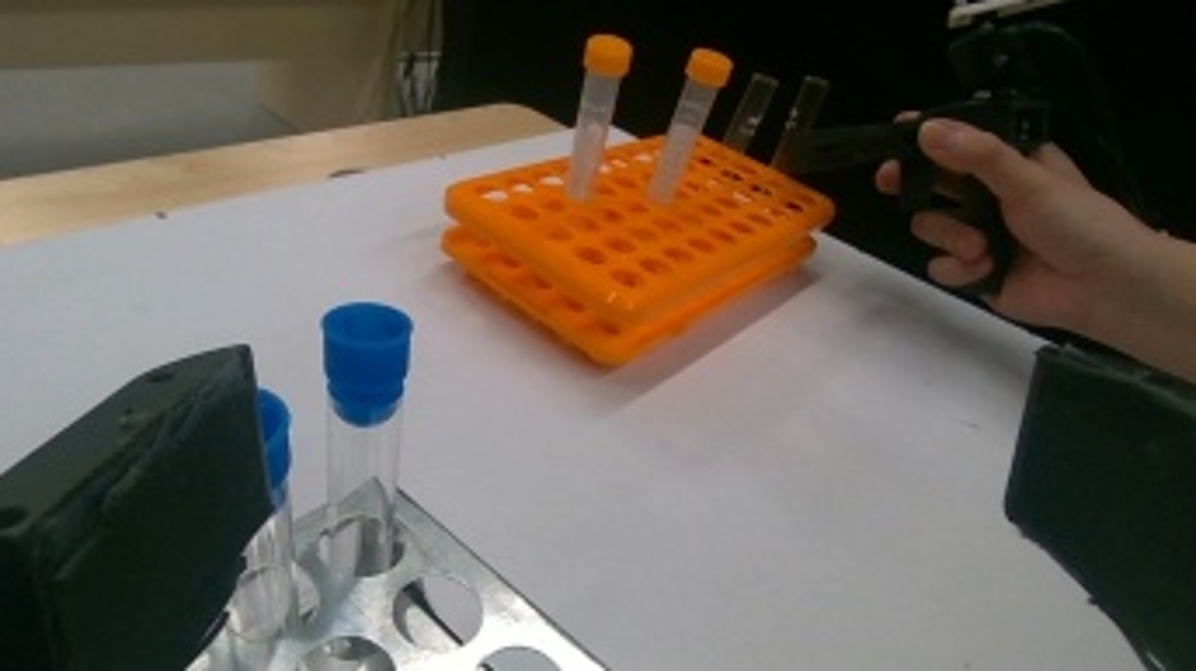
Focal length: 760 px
### What is the true length of the blue cap located at (363, 328), not its size in pixels?
0.02 m.

### Report the depth value at the orange rack located at (613, 265).
0.35 m.

